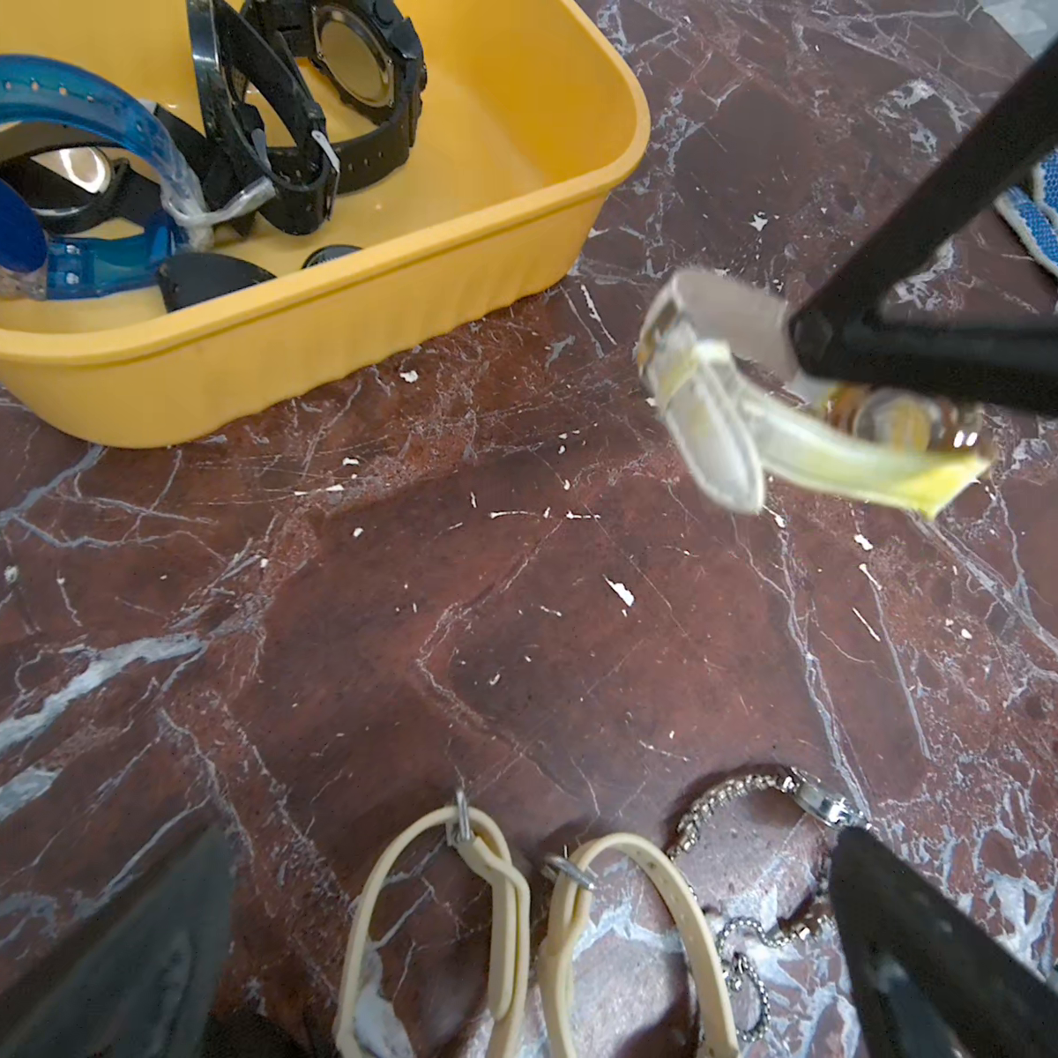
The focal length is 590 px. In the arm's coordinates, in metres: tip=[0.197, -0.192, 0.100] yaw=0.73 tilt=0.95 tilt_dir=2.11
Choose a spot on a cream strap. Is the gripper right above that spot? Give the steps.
Cream strap: pixel (570, 897)
Where the gripper would land: (461, 850)
Offset right in the image ~ 0.030 m
Offset up in the image ~ -0.011 m
Image right, in the arm's axes = (cos(yaw), sin(yaw)) = (cos(0.73), sin(0.73)) = (0.745, 0.667)
Image up, in the arm's axes = (-sin(yaw), cos(yaw)) = (-0.667, 0.745)
Move = offset right * image right + offset up * image up = 0.030 * (0.745, 0.667) + (-0.011) * (-0.667, 0.745) = (0.030, 0.012) m
Goal = tip + move = (0.197, -0.192) + (0.030, 0.012) = (0.227, -0.180) m
Length of the move = sqrt(0.030**2 + 0.012**2) = 0.032 m
Lined up (within 0.02 m)? 0.032 >= 0.02, so no
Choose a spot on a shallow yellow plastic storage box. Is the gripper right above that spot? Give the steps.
Shallow yellow plastic storage box: pixel (471, 229)
Where the gripper would land: (461, 850)
Offset right in the image ~ -0.015 m
Offset up in the image ~ 0.157 m
Image right, in the arm's axes = (cos(yaw), sin(yaw)) = (cos(0.73), sin(0.73)) = (0.745, 0.667)
Image up, in the arm's axes = (-sin(yaw), cos(yaw)) = (-0.667, 0.745)
Move = offset right * image right + offset up * image up = -0.015 * (0.745, 0.667) + 0.157 * (-0.667, 0.745) = (-0.116, 0.107) m
Goal = tip + move = (0.197, -0.192) + (-0.116, 0.107) = (0.081, -0.085) m
Length of the move = sqrt((-0.116)**2 + 0.107**2) = 0.158 m
Lined up (within 0.02 m)? 0.158 >= 0.02, so no
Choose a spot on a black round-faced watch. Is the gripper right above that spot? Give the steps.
Black round-faced watch: pixel (359, 41)
Where the gripper would land: (461, 850)
Offset right in the image ~ -0.062 m
Offset up in the image ~ 0.273 m
Image right, in the arm's axes = (cos(yaw), sin(yaw)) = (cos(0.73), sin(0.73)) = (0.745, 0.667)
Image up, in the arm's axes = (-sin(yaw), cos(yaw)) = (-0.667, 0.745)
Move = offset right * image right + offset up * image up = -0.062 * (0.745, 0.667) + 0.273 * (-0.667, 0.745) = (-0.228, 0.162) m
Goal = tip + move = (0.197, -0.192) + (-0.228, 0.162) = (-0.031, -0.030) m
Length of the move = sqrt((-0.228)**2 + 0.162**2) = 0.280 m
Lined up (within 0.02 m)? 0.280 >= 0.02, so no
